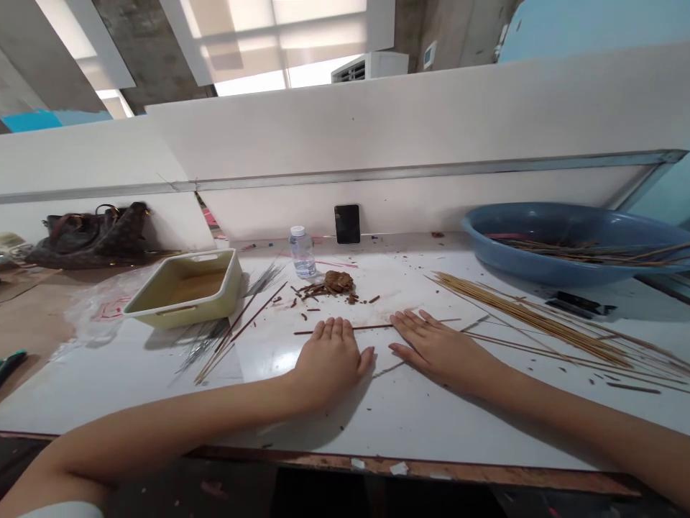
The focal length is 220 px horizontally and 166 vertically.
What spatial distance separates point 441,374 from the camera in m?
0.331

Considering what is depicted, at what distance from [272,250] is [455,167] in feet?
2.041

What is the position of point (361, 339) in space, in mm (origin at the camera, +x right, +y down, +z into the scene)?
(28, 193, 409)

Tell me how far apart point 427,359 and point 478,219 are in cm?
59.0

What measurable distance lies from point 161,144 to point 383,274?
726 mm

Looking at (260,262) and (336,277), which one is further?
(260,262)

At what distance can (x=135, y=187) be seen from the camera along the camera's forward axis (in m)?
0.607

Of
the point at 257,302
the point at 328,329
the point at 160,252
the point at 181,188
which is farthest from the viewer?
the point at 160,252

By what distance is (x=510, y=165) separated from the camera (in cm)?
60.6

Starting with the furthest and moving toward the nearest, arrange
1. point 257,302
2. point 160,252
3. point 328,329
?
point 160,252
point 257,302
point 328,329

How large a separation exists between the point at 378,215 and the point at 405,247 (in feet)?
0.537

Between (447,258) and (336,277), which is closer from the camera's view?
(336,277)

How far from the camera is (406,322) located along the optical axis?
1.401 feet

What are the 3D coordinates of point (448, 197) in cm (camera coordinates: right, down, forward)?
(29.8, -23.7, 68.4)

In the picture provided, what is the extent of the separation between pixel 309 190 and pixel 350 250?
27.1cm

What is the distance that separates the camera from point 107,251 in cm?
60.9

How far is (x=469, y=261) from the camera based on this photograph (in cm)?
65.7

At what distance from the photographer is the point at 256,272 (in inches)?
24.73

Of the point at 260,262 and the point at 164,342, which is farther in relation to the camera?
the point at 260,262

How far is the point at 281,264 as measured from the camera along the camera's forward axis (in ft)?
2.163

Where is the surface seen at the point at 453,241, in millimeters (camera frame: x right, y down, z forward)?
(342, -74, 753)

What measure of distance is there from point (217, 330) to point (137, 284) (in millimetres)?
269

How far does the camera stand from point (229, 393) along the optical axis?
0.250 metres
